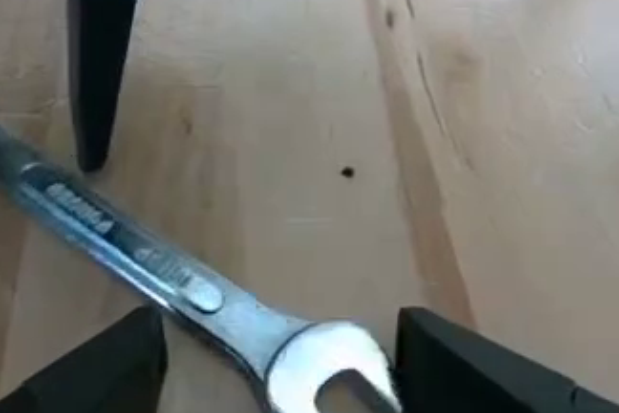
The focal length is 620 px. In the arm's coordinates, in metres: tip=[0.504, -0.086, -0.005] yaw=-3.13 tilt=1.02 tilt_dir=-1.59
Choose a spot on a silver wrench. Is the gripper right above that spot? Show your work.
Silver wrench: pixel (169, 270)
Where the gripper would land: (286, 336)
Error right in the picture ≈ -0.022 m
Error up in the picture ≈ 0.011 m
Picture right, in the arm's axes = (cos(yaw), sin(yaw)) = (cos(-3.13), sin(-3.13)) = (-1.000, -0.012)
Picture up, in the arm's axes = (-sin(yaw), cos(yaw)) = (0.012, -1.000)
Move = error right × picture right + error up × picture up = -0.022 × (-1.000, -0.012) + 0.011 × (0.012, -1.000) = (0.022, -0.011) m
New position = tip + move = (0.504, -0.086) + (0.022, -0.011) = (0.526, -0.097) m
Distance to move = √(0.022² + (-0.011)²) = 0.025 m
Lined up (within 0.02 m)? 0.025 ≥ 0.02, so no
